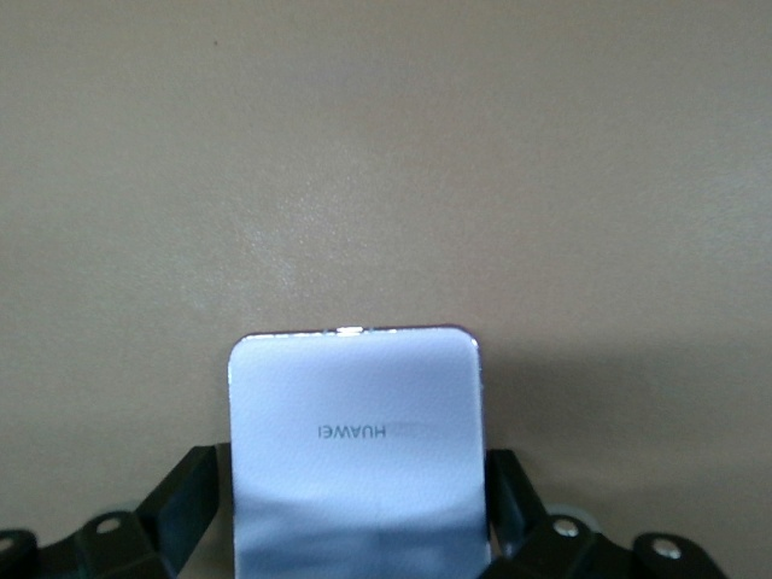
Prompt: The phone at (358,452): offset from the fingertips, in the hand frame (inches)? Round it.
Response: 0 to the right; 1 up; 1 back

